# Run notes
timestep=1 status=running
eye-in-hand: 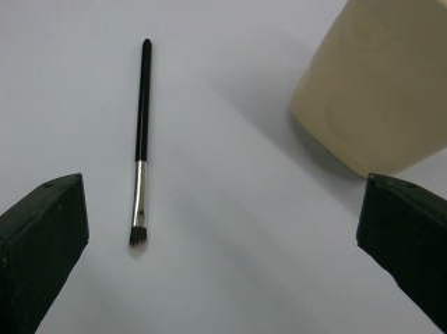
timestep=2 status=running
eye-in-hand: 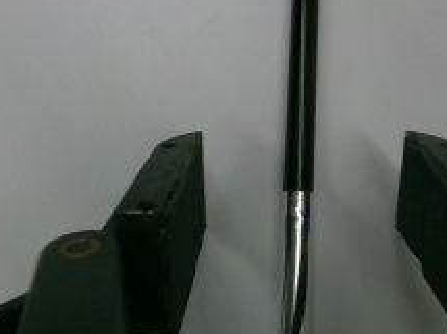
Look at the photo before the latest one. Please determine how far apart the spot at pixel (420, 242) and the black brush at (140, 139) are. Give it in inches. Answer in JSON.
{"value_in": 6.1}
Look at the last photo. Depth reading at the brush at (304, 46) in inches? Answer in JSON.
{"value_in": 4.6}
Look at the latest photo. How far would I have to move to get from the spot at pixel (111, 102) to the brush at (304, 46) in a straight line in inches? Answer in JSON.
{"value_in": 2.1}
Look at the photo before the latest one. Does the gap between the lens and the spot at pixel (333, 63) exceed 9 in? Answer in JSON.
{"value": false}
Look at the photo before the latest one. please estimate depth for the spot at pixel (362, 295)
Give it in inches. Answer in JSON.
{"value_in": 6.9}
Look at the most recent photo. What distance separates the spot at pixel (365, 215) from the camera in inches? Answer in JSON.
{"value_in": 4.4}
